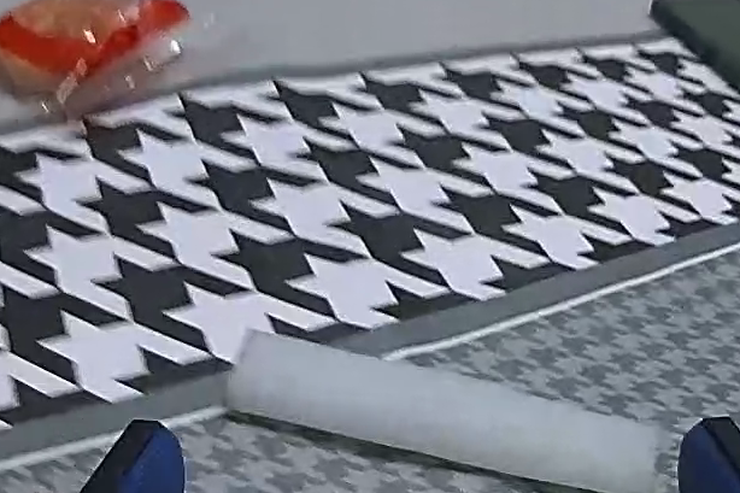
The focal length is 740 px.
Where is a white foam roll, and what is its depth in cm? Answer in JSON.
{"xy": [433, 411], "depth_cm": 17.4}
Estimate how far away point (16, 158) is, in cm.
22.2
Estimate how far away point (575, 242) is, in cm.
23.9
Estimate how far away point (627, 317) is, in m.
0.221
